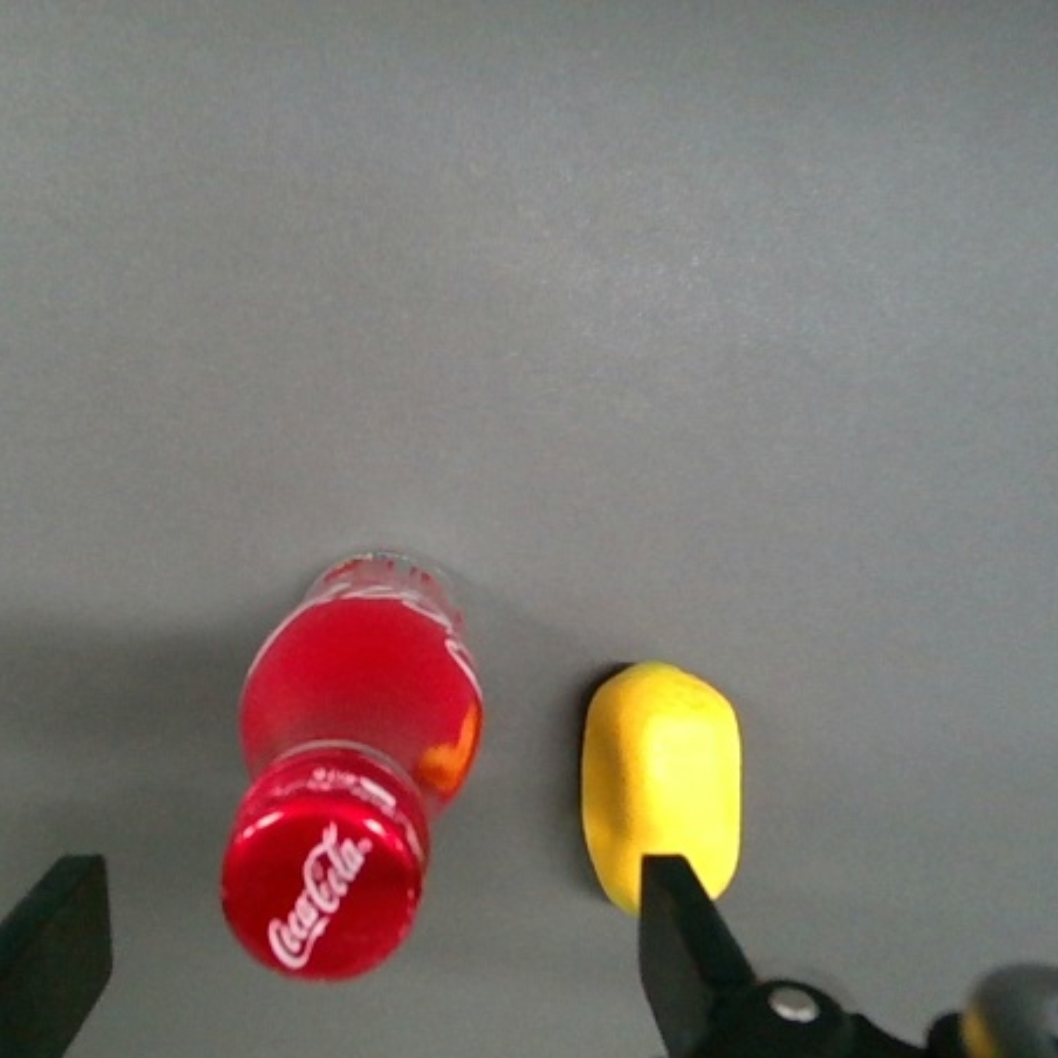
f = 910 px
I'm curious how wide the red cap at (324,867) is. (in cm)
2.5 centimetres

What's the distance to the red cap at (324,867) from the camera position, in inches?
4.6 inches

